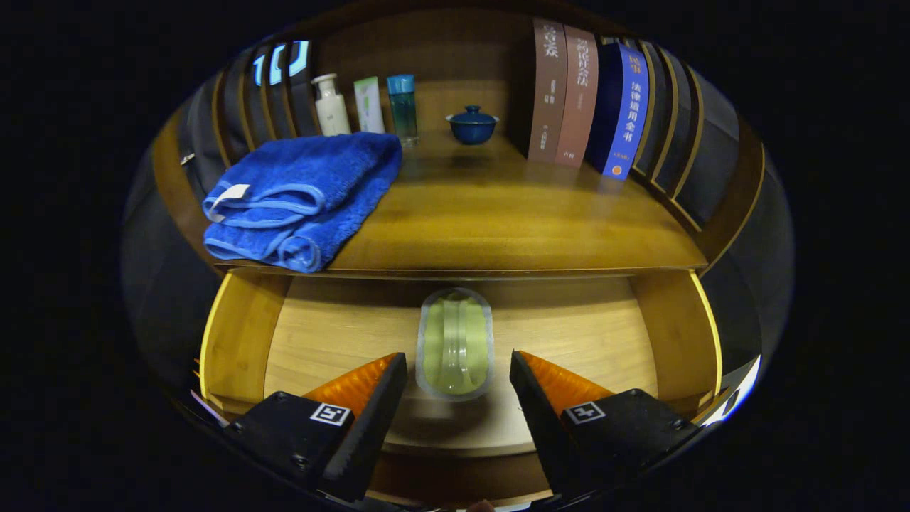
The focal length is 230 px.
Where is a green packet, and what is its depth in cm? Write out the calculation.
Position in the image: (456, 344)
Edge pixels: (416, 344), (493, 344)
Size in pixels = 493 − 416 = 77 px
True size ≈ 7.6 cm
Distance from the camera = focal length × true size ÷ size in pixels = 230 × 7.6 ÷ 77 = 22.7 cm
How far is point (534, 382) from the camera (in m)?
0.099
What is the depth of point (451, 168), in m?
0.241
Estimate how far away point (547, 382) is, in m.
0.096
